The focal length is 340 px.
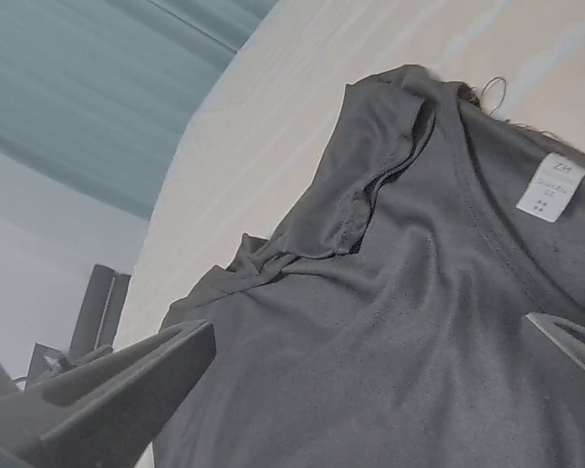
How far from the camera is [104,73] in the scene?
5.375ft

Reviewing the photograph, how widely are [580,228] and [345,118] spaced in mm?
205

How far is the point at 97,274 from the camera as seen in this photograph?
232.2cm

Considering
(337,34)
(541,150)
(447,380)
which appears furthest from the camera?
(337,34)

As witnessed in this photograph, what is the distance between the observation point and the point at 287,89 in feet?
1.600

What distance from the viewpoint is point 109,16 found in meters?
1.363

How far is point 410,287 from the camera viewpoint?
0.598ft

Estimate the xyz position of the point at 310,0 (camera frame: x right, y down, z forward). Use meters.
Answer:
(0.024, -0.514, 0.636)

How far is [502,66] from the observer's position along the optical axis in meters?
0.167

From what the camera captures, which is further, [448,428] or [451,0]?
[451,0]

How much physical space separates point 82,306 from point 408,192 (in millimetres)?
2536

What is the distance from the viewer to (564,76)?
12.9 centimetres

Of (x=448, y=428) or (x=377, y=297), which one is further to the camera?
(x=377, y=297)

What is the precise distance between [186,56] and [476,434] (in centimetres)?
183.3

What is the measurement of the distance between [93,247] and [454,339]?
2.691 meters

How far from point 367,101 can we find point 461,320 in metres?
0.177

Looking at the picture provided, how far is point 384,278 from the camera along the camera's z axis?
0.199 meters

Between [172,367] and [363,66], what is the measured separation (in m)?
0.326

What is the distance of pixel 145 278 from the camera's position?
92.9cm

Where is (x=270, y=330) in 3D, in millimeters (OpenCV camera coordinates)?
(-20, 82, 293)

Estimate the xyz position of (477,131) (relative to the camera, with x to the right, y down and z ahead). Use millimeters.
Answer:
(102, -54, 162)

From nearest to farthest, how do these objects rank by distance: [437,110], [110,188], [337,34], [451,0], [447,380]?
[447,380] < [437,110] < [451,0] < [337,34] < [110,188]

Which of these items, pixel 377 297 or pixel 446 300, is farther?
pixel 377 297
